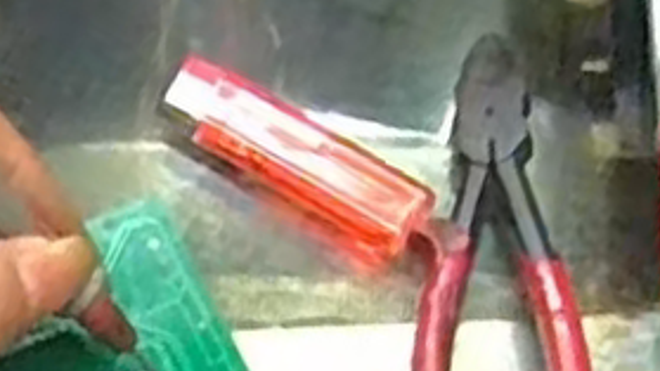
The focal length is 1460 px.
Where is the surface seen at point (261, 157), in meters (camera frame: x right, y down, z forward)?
(-0.019, -0.008, 0.402)

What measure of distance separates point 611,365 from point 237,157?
0.379ft

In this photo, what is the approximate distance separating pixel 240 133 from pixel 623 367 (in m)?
0.121

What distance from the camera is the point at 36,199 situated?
1.003ft

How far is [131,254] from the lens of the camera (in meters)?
0.368

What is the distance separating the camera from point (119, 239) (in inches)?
14.53

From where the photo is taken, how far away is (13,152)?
1.011ft

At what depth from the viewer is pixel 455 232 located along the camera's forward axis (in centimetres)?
37.8

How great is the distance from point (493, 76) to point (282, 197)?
0.220ft

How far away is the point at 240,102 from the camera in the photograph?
16.03 inches

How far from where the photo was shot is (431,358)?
36.2 cm

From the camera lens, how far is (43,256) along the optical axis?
0.297m

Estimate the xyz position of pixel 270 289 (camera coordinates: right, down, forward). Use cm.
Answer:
(-1.6, 2.8, 38.7)

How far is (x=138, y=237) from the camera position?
371 mm

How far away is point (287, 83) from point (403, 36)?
4.5 centimetres

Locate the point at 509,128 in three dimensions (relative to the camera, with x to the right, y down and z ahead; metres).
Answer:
(0.049, -0.015, 0.395)
